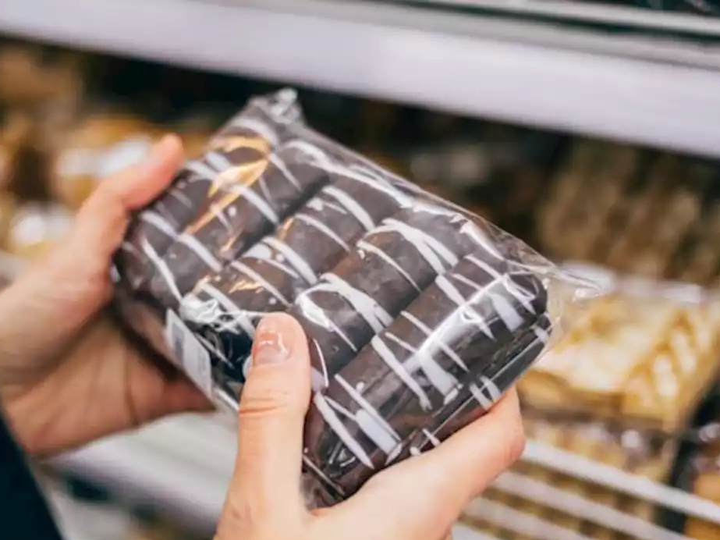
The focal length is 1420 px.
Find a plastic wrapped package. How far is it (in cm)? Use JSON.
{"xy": [343, 282], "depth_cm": 48.0}
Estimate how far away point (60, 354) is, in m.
0.614
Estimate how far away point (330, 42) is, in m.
0.561
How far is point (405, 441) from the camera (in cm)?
46.9
